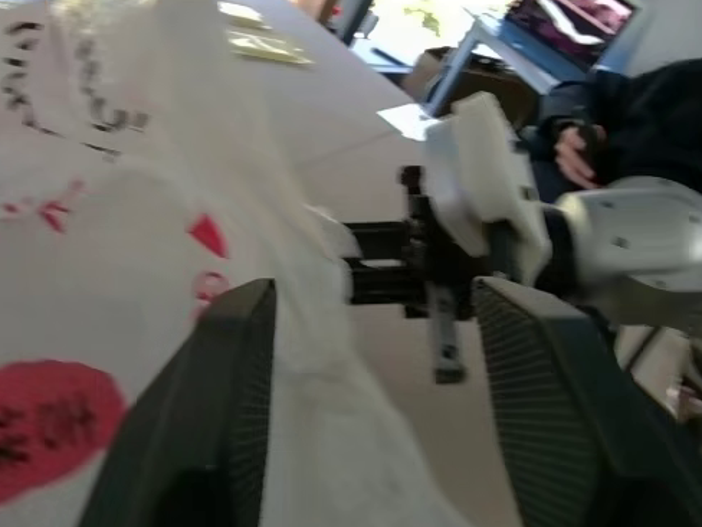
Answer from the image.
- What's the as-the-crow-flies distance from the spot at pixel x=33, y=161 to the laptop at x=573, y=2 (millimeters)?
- I'd say 1615 mm.
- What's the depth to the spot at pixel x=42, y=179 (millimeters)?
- 232 mm or so.
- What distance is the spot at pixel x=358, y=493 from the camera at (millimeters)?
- 295 mm from the camera.
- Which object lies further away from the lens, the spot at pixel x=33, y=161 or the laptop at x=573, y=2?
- The laptop at x=573, y=2 is the more distant one.
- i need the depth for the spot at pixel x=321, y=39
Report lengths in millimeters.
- Estimated at 758 mm.
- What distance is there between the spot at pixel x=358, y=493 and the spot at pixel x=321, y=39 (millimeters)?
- It's about 626 mm.
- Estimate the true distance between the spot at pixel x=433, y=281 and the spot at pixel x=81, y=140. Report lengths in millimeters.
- I get 160 mm.
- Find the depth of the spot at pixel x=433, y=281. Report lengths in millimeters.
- That's 242 mm.
